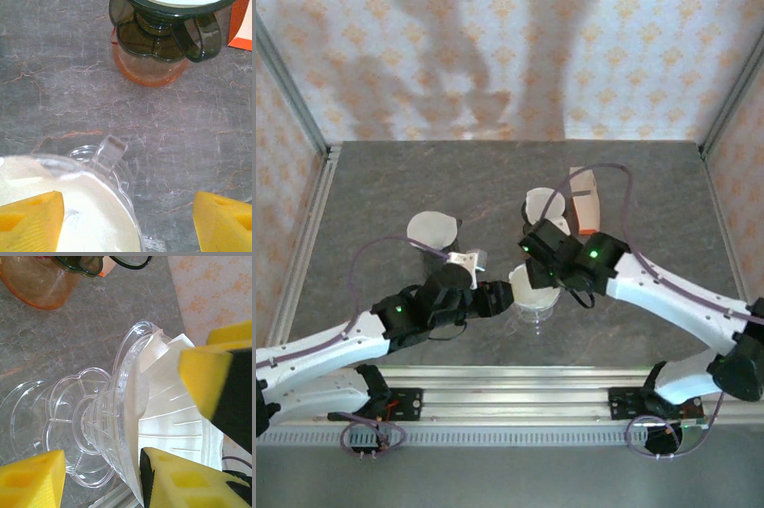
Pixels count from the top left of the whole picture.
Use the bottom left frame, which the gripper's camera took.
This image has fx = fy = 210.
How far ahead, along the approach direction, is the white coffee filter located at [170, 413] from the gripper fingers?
Something like 6.7 centimeters.
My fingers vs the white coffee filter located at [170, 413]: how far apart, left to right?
It's 5.4 centimeters right.
